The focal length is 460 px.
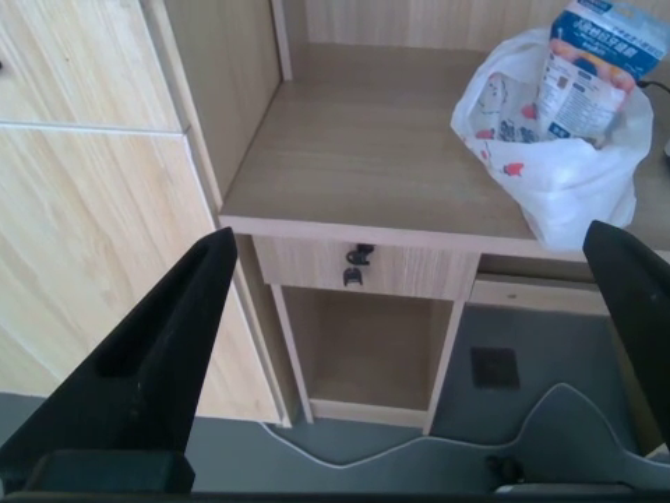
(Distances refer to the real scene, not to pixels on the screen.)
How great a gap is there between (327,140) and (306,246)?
6.50 inches

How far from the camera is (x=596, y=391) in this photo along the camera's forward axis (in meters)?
1.056

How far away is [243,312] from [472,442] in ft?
2.096

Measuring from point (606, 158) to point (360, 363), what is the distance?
2.301 feet

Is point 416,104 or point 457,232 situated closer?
point 457,232

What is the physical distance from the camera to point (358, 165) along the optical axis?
610 mm

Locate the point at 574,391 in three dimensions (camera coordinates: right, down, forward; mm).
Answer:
(575, 338, 1057)

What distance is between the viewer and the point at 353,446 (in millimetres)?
1019

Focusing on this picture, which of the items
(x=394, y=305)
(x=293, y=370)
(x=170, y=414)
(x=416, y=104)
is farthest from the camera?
(x=394, y=305)

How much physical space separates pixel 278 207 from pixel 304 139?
140mm

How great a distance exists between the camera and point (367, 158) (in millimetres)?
618

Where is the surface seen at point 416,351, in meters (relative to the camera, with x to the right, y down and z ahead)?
(0.188, 0.231, 1.038)

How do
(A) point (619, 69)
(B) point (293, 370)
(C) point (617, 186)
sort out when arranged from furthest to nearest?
(B) point (293, 370)
(A) point (619, 69)
(C) point (617, 186)

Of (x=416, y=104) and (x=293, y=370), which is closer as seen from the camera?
(x=416, y=104)

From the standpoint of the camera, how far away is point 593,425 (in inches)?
39.68

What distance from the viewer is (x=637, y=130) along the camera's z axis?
20.82 inches

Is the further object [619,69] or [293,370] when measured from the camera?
[293,370]

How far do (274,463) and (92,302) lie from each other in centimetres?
53.5

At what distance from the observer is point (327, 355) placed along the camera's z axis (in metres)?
1.036

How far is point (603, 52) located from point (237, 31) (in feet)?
1.468

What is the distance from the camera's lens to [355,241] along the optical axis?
1.802 feet

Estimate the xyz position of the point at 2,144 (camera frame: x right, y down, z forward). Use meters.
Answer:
(-0.359, -0.115, 0.521)

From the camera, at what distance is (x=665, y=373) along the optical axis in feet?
0.288
